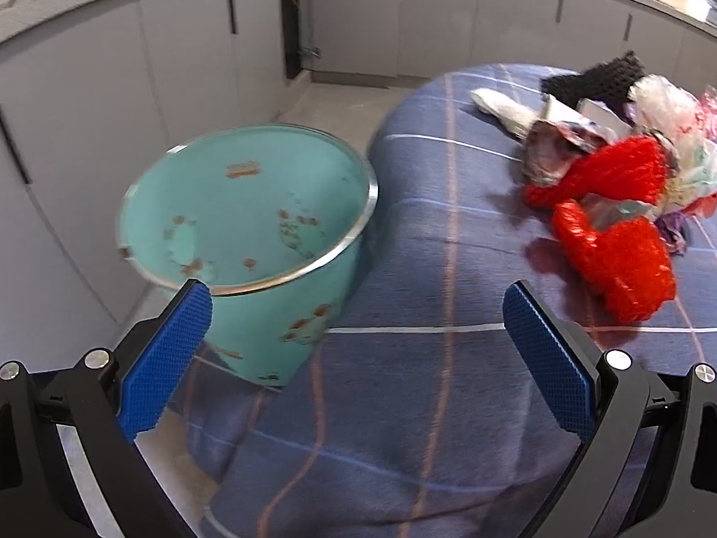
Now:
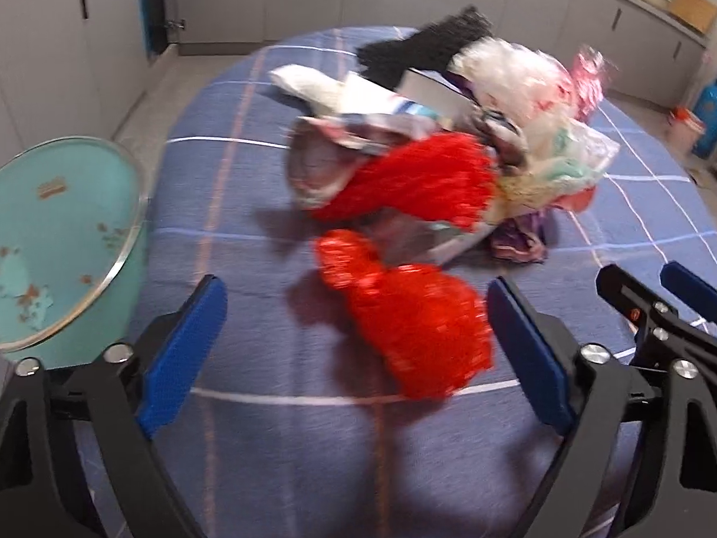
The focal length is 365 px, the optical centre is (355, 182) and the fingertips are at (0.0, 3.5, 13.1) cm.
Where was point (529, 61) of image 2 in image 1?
[676, 95]
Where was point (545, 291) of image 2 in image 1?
[687, 275]
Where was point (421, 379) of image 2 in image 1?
[636, 308]
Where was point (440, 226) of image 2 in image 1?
[625, 211]
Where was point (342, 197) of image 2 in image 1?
[563, 182]
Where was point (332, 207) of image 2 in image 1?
[556, 188]
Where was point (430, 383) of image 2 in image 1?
[641, 313]
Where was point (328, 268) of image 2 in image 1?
[569, 223]
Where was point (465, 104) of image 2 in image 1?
[627, 127]
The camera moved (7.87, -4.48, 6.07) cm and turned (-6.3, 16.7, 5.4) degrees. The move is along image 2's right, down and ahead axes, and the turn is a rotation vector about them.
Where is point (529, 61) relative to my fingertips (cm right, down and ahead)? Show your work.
In image 1: (676, 95)
Lens distortion: too large to triangulate
Depth by eye ~ 21.5 cm
Right of the camera ~ 11.7 cm
Down from the camera ~ -8.2 cm
From the fingertips = (right, down, depth) - fingertips = (11.7, -8.2, 21.5) - (0.0, 3.5, 13.1) = (11.7, -11.7, 8.4) cm
If I closed now, would that point be between the fingertips? no
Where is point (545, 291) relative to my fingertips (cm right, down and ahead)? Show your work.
In image 1: (687, 275)
Lens distortion: too large to triangulate
Depth by eye ~ 20.6 cm
Right of the camera ~ 12.3 cm
Down from the camera ~ 7.1 cm
From the fingertips = (right, down, depth) - fingertips = (12.3, 7.1, 20.6) - (0.0, 3.5, 13.1) = (12.3, 3.6, 7.5) cm
If I closed now, would that point be between the fingertips? no
